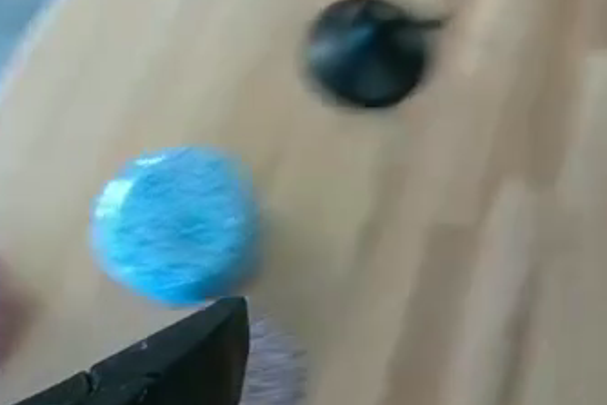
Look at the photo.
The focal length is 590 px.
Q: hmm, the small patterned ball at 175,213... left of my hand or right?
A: Left.
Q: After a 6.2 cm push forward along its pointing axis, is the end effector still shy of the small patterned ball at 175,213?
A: Yes.
